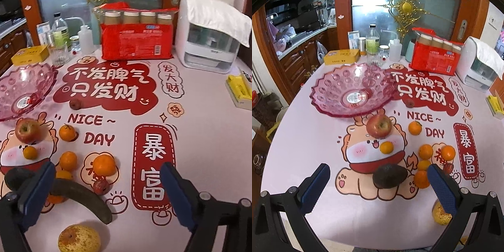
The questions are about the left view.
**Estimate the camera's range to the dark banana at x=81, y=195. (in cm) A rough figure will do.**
Its depth is about 25 centimetres.

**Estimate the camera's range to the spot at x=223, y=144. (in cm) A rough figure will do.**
Its depth is about 37 centimetres.

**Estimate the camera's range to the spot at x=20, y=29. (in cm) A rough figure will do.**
Its depth is about 131 centimetres.

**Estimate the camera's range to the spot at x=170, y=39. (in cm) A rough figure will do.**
Its depth is about 55 centimetres.

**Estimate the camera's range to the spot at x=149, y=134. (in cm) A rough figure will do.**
Its depth is about 39 centimetres.

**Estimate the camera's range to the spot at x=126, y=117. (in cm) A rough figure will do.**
Its depth is about 42 centimetres.

